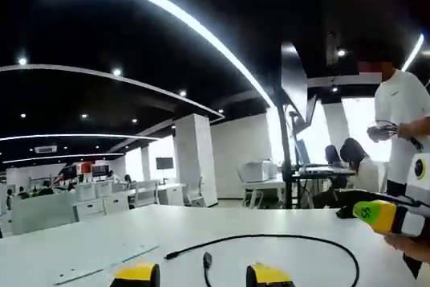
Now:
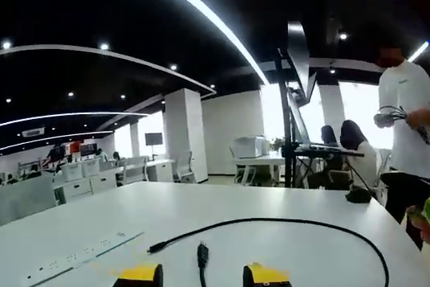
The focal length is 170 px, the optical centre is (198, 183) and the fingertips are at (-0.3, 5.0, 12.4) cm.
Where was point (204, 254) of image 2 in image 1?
[208, 259]
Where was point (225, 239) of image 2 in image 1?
[229, 251]
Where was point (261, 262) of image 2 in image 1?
[264, 263]
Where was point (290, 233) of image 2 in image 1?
[286, 247]
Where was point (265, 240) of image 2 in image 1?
[265, 253]
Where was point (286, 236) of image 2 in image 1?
[283, 250]
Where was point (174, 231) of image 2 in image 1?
[185, 244]
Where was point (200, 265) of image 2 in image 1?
[204, 268]
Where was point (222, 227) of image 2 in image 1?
[226, 242]
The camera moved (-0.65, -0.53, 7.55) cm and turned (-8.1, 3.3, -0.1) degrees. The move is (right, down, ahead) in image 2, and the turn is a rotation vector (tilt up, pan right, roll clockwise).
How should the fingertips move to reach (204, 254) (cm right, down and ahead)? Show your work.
Same point in image 1: (208, 259)
Lens distortion: too large to triangulate
Estimated depth ≈ 23.7 cm
Right of the camera ≈ 0.9 cm
Down from the camera ≈ 10.5 cm
Offset = (right, down, depth) - fingertips = (0.9, 10.5, 23.7) - (-0.3, 5.0, 12.4) = (1.2, 5.5, 11.3) cm
Would closing now pinch that exact spot? no
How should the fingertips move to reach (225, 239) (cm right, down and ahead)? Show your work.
Same point in image 1: (229, 251)
Lens distortion: too large to triangulate
Estimated depth ≈ 29.0 cm
Right of the camera ≈ 4.8 cm
Down from the camera ≈ 10.1 cm
Offset = (right, down, depth) - fingertips = (4.8, 10.1, 29.0) - (-0.3, 5.0, 12.4) = (5.1, 5.1, 16.6) cm
Would closing now pinch that exact spot? no
